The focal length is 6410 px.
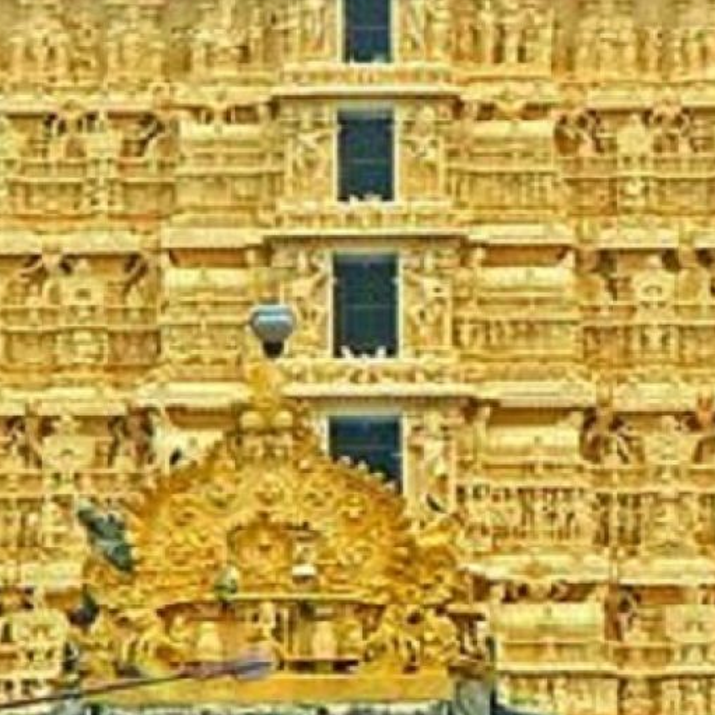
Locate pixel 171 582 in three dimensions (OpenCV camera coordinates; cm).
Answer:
(-217, 262, 7469)

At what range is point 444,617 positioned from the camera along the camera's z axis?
7411cm

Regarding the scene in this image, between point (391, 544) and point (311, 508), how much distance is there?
1089mm

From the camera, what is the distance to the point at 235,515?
75.1m

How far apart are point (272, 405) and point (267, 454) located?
0.72 metres

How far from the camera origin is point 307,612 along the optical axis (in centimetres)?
7431

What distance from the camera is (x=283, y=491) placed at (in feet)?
247

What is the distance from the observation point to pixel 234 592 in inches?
2923

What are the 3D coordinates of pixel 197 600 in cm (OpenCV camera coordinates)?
(-185, 282, 7438)

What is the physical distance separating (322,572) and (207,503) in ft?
5.91

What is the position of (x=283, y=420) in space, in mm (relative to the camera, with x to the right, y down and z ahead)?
(-875, 743, 75629)

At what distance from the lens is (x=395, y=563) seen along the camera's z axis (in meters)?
74.6

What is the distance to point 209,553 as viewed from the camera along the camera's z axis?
2948 inches

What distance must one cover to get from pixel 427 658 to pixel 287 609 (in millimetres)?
1765

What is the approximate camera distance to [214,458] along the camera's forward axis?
75.7m

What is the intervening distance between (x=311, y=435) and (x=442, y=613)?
3.94 metres

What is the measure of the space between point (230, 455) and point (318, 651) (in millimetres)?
2999

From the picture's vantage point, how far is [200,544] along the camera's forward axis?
74.9m
